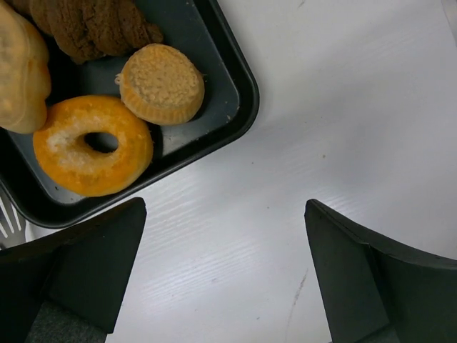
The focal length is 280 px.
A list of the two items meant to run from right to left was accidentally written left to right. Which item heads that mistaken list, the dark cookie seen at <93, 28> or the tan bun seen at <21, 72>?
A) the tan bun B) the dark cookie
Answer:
A)
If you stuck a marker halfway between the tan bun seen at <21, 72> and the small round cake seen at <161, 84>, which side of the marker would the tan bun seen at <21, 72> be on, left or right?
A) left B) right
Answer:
A)
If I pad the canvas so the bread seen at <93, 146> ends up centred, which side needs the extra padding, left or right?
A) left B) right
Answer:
A)
